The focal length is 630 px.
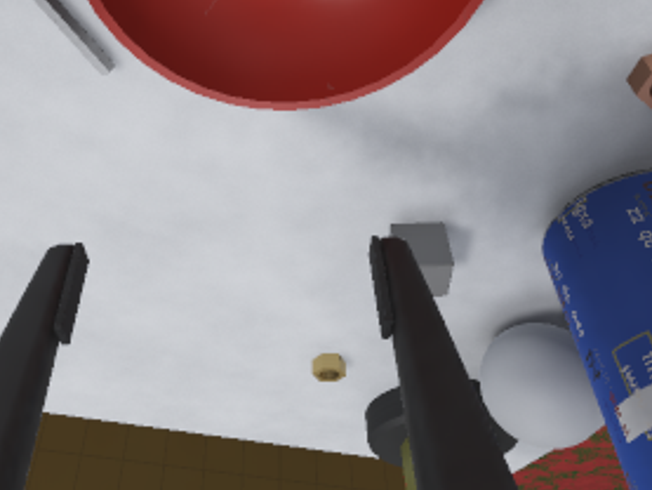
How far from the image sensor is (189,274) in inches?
11.25

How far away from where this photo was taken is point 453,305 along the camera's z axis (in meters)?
0.316

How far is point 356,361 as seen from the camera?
358 mm

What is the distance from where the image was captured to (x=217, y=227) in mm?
260

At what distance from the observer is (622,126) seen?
0.228 m

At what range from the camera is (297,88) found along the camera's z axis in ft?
0.567

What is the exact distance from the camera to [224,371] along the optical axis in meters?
0.361

